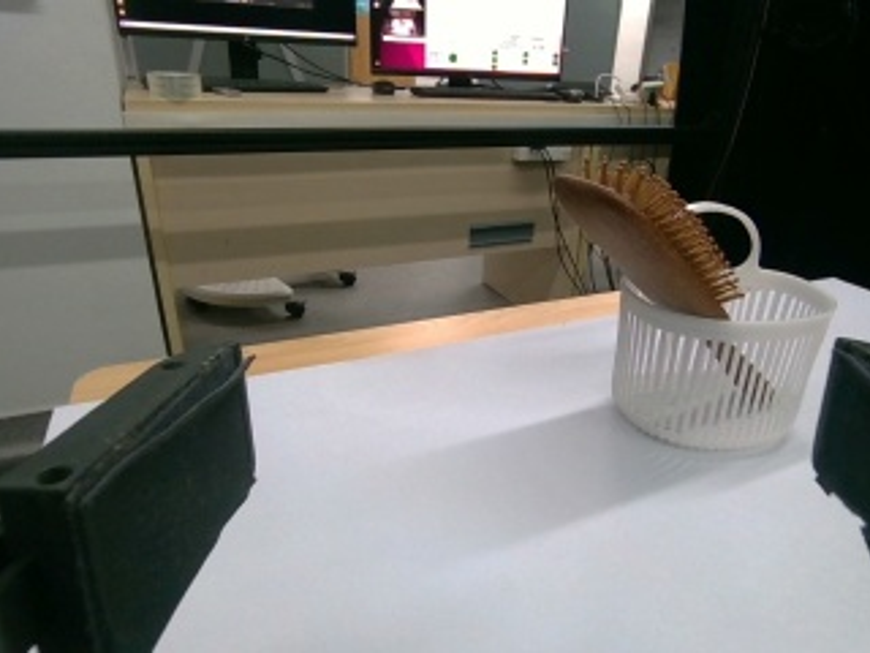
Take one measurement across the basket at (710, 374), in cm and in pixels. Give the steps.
Actual span ≈ 12.2 cm
Opposite edges: (624, 296), (810, 365)
Apparent span = √((810 - 624)² + (365 - 296)²) = 198 px
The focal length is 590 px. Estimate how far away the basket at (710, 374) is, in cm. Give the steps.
Depth = focal length · actual span / apparent span = 590 · 12.2 / 198 = 36.4 cm
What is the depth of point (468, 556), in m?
0.292
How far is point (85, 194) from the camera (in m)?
1.208
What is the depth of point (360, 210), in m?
1.508
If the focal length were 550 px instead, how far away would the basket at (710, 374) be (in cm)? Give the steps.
Depth = focal length · actual span / apparent span = 550 · 12.2 / 198 = 33.9 cm
